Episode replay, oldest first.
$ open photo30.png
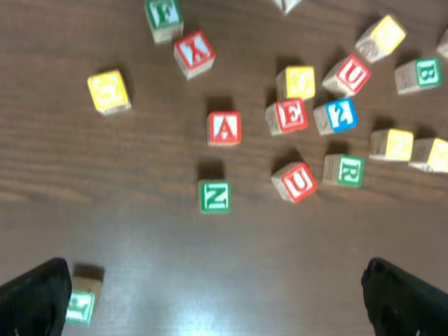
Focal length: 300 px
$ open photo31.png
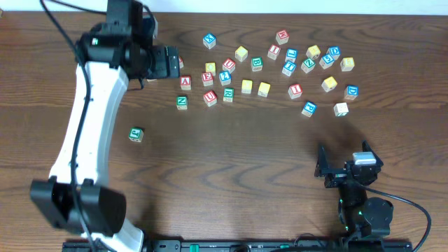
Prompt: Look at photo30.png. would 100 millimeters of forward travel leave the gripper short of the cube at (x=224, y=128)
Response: Yes.

